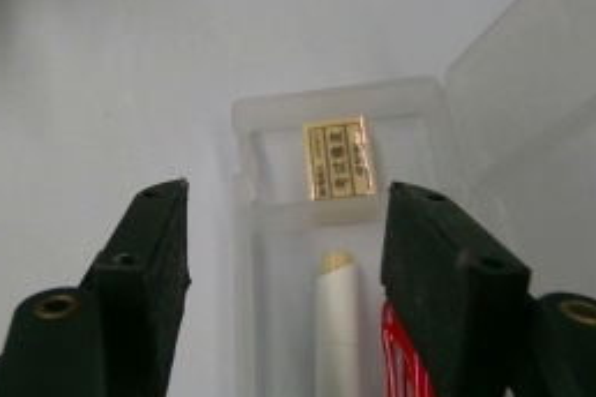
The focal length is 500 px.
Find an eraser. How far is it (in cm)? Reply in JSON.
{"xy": [338, 158], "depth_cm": 16.8}
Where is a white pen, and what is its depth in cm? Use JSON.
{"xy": [338, 356], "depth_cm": 14.3}
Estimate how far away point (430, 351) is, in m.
0.08
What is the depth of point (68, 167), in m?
0.20
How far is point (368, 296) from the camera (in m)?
0.16
